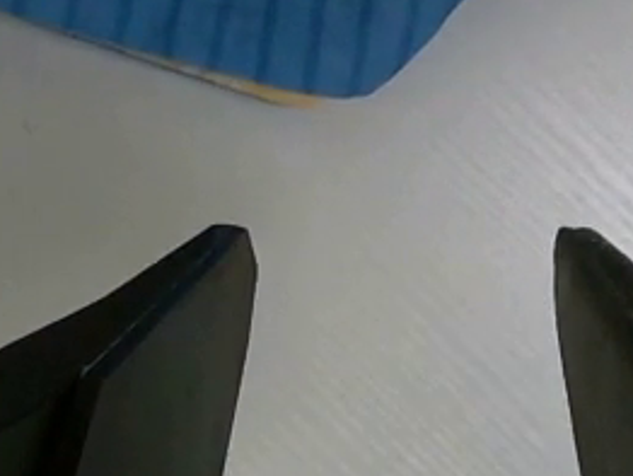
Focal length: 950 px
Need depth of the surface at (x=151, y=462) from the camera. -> around 10.6cm
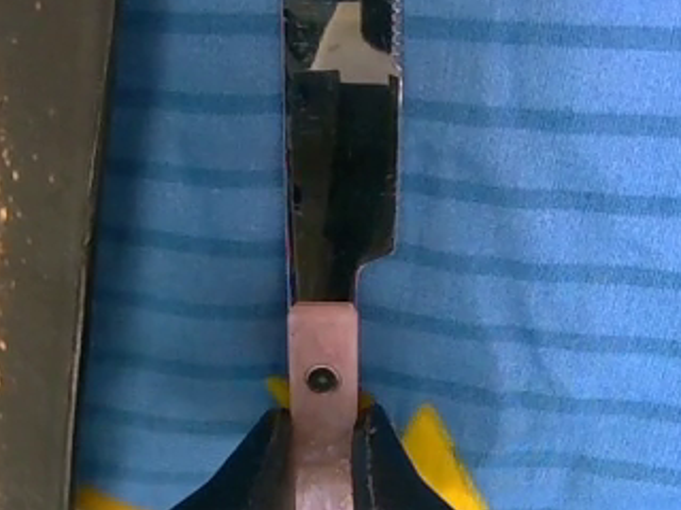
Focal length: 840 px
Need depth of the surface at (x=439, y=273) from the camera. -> around 13.2cm
